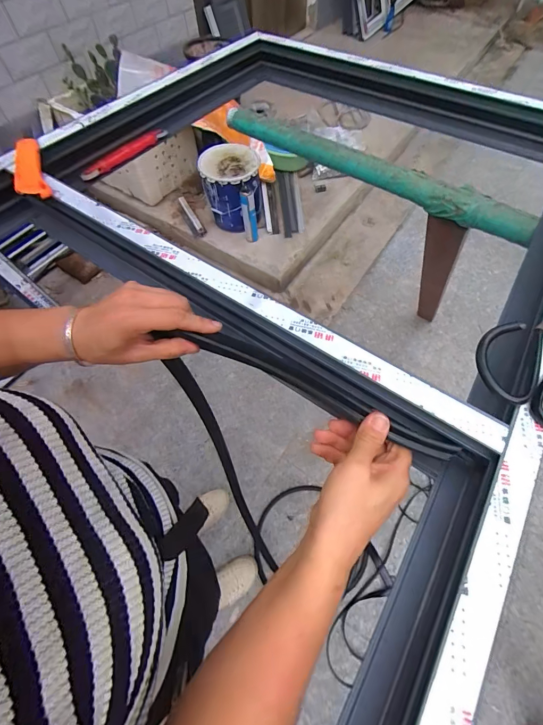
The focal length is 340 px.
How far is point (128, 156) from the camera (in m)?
0.64
